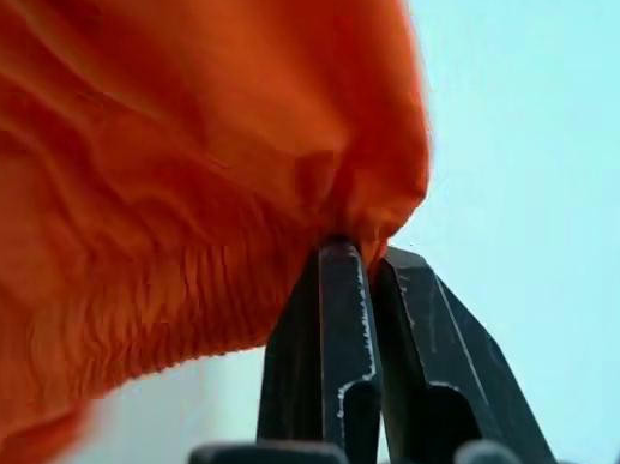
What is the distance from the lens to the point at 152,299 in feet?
0.361

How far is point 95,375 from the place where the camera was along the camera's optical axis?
0.114 m

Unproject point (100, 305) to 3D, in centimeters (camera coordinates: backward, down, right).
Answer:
(-11.3, 1.7, -4.9)

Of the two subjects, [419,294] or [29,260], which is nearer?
[419,294]

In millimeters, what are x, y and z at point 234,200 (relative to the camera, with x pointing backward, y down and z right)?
(-102, -7, -16)

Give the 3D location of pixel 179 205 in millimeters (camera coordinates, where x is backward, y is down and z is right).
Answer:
(-107, -6, -29)

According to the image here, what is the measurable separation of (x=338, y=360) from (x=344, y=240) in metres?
0.024

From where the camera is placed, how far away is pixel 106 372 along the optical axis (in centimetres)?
11.4

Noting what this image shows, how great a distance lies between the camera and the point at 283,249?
0.329 ft

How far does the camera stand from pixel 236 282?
0.106 metres

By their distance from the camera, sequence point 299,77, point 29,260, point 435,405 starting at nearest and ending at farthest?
point 435,405 → point 299,77 → point 29,260

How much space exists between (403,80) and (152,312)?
7.5 cm

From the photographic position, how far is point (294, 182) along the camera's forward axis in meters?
0.089

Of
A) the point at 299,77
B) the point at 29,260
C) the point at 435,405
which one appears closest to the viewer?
the point at 435,405

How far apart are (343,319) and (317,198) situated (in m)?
0.028

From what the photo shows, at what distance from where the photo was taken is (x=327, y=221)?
88 millimetres

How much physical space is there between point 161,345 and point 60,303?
2.7 cm

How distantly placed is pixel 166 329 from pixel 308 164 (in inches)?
2.09

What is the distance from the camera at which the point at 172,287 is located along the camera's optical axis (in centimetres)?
10.9

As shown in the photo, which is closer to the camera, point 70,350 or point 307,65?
point 307,65

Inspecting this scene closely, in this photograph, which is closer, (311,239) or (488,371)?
(488,371)

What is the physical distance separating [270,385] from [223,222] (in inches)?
1.96

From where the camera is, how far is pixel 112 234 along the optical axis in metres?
0.111
